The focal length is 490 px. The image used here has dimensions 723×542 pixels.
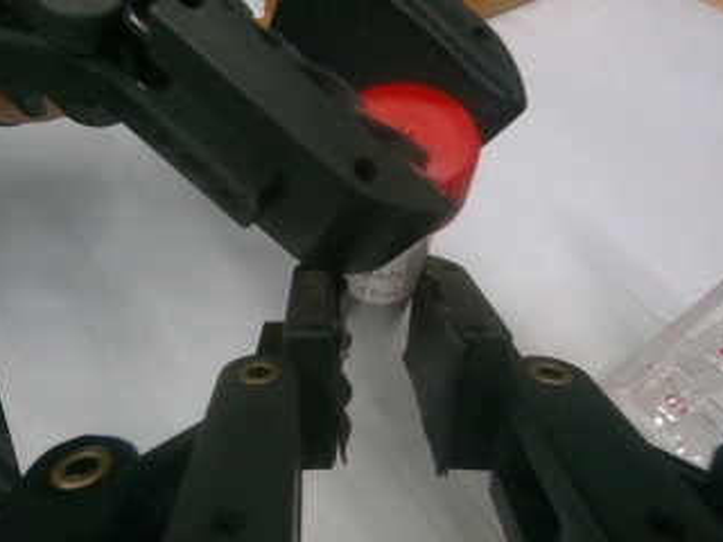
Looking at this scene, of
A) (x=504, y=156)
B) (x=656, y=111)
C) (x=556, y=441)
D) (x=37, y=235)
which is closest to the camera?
(x=556, y=441)

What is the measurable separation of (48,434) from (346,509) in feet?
0.40

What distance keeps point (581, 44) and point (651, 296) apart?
0.20m

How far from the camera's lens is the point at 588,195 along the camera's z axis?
0.27 metres

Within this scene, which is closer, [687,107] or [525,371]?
[525,371]

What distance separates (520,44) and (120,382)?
32.1cm

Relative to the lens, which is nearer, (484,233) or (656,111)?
(484,233)

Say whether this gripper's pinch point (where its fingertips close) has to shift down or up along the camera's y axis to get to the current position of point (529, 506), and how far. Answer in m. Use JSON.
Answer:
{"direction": "down", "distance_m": 0.025}

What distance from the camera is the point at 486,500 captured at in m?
0.18

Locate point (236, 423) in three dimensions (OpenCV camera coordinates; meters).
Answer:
(-0.016, 0.019, 0.060)

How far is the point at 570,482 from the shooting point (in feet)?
0.17

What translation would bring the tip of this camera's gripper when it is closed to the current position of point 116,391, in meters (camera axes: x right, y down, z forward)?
(-0.104, 0.044, 0.086)

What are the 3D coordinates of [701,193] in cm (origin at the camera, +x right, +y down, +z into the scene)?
(17.8, -4.1, 26.9)

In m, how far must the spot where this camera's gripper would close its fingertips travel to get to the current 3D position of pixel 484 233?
0.15

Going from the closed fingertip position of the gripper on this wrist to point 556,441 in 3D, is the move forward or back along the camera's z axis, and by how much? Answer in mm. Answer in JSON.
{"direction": "back", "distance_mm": 54}

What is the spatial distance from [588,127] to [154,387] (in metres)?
0.27

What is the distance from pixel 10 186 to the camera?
258 millimetres

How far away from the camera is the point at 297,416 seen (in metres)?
0.06

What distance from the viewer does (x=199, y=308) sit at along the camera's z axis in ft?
0.73

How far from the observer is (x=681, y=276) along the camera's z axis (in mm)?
240

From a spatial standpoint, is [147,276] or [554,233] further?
[554,233]

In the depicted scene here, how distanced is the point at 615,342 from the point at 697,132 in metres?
0.16

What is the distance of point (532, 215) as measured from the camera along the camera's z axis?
10.16 inches

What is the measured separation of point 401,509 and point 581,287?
13.0 cm

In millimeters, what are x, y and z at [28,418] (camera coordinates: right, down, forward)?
(-136, 60, 190)

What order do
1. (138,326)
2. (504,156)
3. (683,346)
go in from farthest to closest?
(504,156), (138,326), (683,346)

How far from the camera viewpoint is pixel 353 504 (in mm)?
181
